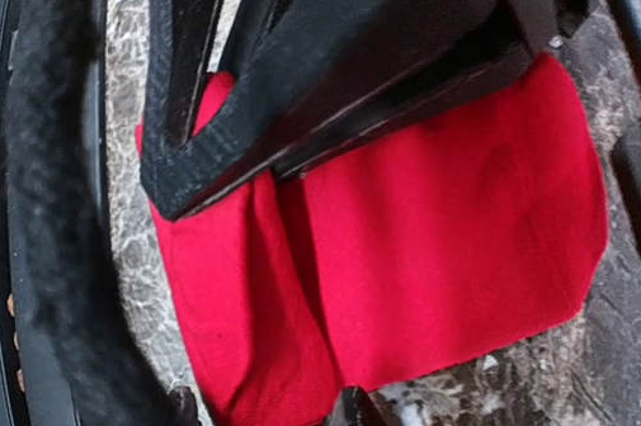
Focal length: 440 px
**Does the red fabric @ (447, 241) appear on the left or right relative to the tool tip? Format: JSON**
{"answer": "right"}

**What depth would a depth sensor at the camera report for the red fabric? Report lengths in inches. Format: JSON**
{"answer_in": 3.9}

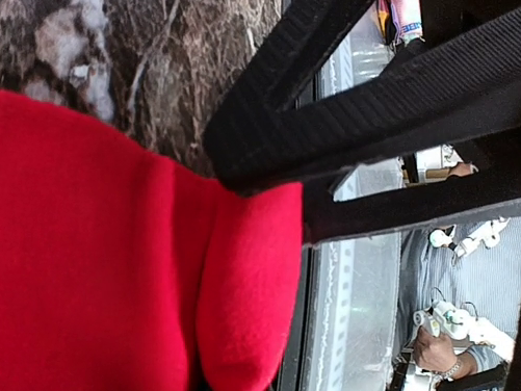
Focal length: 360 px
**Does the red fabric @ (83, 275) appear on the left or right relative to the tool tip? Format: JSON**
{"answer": "left"}

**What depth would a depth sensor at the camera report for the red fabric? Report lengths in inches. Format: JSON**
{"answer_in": 2.3}

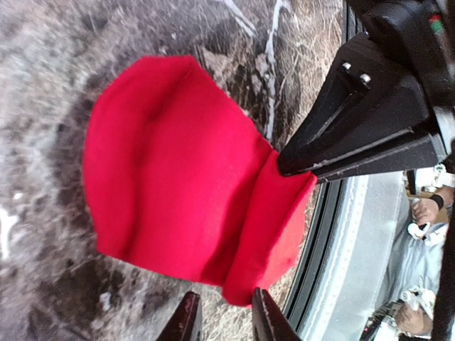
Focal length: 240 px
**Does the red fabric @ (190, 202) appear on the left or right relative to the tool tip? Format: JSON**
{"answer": "left"}

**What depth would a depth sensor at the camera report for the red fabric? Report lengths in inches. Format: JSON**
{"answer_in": 3.7}

